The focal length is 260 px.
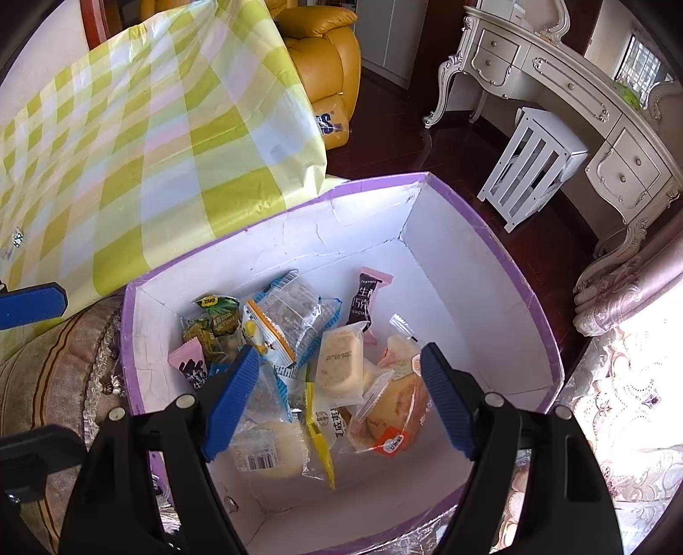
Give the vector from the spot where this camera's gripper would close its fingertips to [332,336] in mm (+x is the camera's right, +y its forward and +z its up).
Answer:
(-8, 105, -13)

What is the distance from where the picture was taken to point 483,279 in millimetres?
229

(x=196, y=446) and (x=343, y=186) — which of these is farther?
(x=343, y=186)

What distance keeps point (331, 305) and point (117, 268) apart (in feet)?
0.64

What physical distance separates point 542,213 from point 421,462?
142.1 centimetres

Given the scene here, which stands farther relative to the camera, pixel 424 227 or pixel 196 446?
pixel 424 227

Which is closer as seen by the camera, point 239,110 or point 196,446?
point 196,446

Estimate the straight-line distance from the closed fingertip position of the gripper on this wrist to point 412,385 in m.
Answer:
0.11

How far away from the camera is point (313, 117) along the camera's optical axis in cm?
18.2

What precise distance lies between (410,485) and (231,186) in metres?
0.28

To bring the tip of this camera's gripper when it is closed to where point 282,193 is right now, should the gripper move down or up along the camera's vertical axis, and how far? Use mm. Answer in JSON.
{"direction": "up", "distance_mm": 99}

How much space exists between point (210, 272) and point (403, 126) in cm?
140.7

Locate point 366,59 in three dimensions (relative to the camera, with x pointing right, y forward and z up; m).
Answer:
(0.207, 1.560, 1.799)

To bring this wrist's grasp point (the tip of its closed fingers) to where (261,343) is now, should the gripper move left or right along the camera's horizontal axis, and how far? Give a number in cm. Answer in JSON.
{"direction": "left", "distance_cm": 6.4}

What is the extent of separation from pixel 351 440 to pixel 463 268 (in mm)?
195

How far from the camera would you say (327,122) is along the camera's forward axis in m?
0.86

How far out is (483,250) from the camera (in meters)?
0.22

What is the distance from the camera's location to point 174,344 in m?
0.22

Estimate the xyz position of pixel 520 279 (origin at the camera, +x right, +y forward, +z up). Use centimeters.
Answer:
(15.6, 19.0, 0.1)

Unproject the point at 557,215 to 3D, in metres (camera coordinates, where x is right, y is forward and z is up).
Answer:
(1.219, 1.068, 0.367)

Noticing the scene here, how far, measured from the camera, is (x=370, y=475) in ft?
0.69

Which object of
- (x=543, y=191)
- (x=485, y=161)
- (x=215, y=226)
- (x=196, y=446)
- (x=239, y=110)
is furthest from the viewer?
(x=485, y=161)

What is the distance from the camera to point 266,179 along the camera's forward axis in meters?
0.18

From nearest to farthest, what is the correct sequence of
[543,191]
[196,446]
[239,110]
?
[196,446] < [239,110] < [543,191]

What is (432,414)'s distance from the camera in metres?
0.24

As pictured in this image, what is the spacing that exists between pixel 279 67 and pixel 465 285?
0.28 metres

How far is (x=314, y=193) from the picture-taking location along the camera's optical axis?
0.613ft
